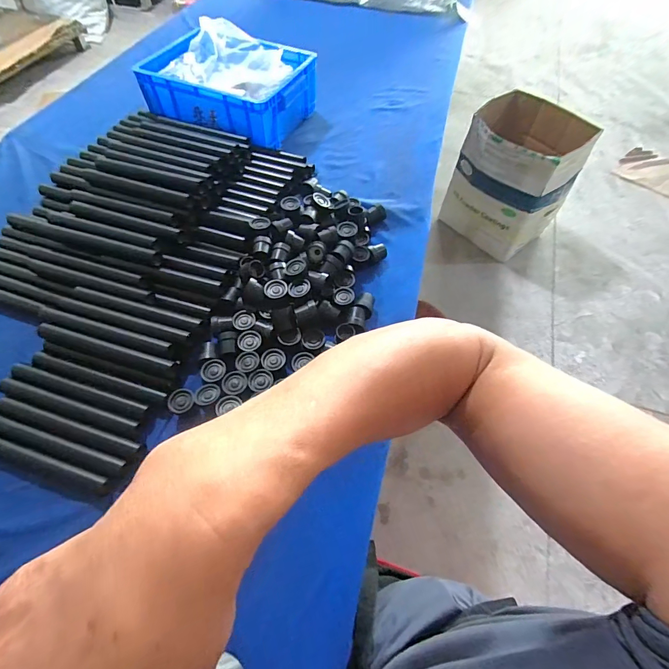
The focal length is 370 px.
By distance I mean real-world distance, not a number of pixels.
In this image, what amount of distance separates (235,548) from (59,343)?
56.8cm

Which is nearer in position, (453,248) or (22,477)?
(22,477)

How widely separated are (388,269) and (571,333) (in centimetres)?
112.5

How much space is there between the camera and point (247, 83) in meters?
0.84

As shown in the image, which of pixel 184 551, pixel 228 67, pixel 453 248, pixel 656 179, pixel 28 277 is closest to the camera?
pixel 184 551

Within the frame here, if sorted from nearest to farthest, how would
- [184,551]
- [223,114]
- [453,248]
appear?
[184,551] < [223,114] < [453,248]

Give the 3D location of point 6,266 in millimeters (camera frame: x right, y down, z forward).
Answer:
(-560, -116, 634)

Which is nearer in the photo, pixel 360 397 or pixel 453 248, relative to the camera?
pixel 360 397

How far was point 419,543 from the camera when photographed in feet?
3.51

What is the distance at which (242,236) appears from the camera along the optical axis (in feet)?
2.16

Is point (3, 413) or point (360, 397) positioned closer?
point (360, 397)

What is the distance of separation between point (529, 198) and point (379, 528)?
47.50 inches

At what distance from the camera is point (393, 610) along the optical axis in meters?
0.46

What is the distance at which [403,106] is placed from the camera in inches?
37.30

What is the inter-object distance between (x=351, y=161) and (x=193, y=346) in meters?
0.54

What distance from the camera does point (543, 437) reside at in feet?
0.66

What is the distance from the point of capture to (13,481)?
1.583 feet

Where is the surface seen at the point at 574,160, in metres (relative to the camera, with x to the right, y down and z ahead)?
(0.838, -0.608, 1.296)

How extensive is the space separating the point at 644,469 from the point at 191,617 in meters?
0.20

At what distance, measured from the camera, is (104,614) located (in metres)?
0.12

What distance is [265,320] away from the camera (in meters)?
0.58

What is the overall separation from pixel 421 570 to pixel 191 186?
1.11 m

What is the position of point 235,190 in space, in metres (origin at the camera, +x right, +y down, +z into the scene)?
(-0.189, -0.276, 0.713)
